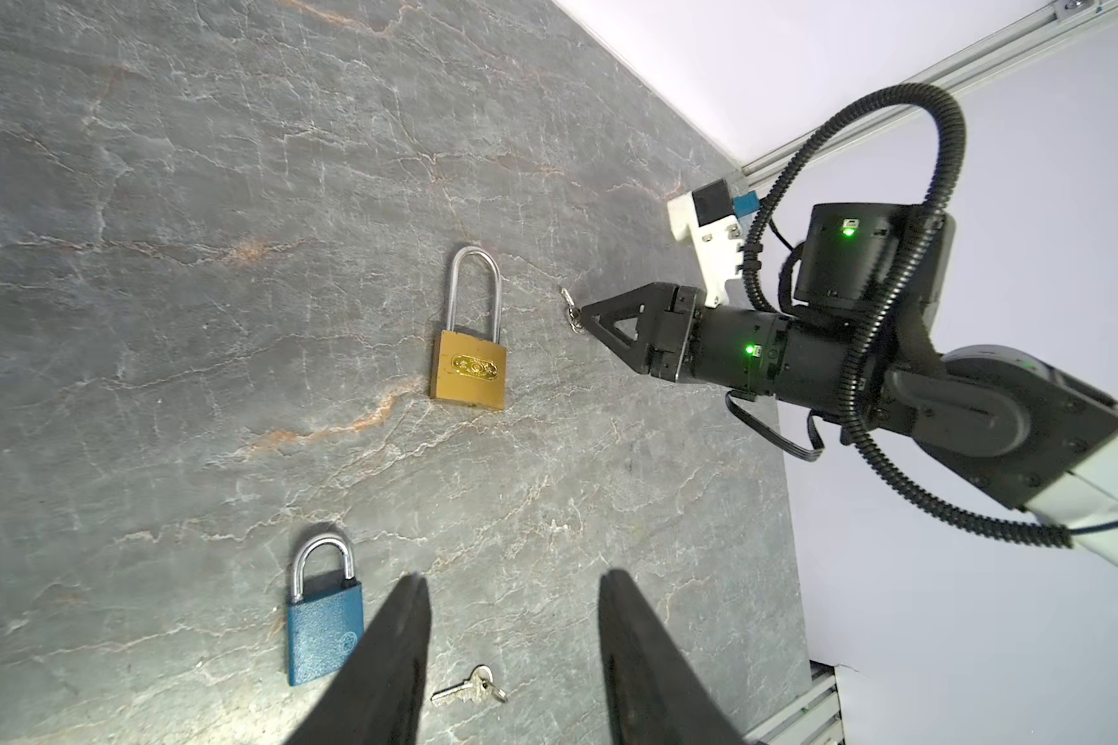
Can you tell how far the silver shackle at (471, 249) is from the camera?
339 mm

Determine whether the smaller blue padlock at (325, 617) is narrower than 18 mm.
no

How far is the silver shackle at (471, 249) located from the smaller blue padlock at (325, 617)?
242 mm

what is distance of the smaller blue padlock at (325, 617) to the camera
222 mm

